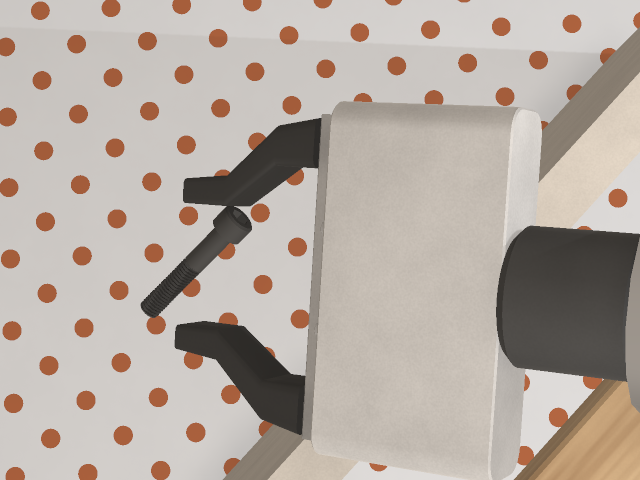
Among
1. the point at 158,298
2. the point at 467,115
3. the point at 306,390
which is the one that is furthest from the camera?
the point at 158,298

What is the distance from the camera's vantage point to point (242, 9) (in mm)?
1316

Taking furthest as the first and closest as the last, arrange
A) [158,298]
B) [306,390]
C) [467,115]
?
[158,298]
[306,390]
[467,115]

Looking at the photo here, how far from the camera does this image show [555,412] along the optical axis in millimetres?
1282

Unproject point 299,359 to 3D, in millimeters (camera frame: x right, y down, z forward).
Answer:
(-21, 120, 1287)

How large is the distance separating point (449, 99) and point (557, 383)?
30.7cm

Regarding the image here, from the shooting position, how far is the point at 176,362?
1.287 metres

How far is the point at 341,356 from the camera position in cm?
42.2

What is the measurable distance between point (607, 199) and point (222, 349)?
91.5 centimetres

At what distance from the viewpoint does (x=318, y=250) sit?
0.432m

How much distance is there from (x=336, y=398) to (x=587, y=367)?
0.085m

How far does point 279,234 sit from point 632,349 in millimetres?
942

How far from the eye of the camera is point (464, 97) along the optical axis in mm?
1308

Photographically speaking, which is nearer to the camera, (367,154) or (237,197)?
(367,154)

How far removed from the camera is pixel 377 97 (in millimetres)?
1308

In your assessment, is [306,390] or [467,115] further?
[306,390]

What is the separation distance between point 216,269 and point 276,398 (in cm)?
86.3

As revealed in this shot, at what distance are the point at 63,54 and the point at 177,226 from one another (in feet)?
0.698

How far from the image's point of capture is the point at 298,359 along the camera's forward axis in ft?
4.222

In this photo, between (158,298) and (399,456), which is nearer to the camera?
(399,456)

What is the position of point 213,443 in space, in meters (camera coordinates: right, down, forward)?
(-0.106, 0.203, 1.280)

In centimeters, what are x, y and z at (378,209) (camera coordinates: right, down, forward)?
(1.9, -1.0, 41.5)

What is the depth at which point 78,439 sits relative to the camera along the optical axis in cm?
128.1
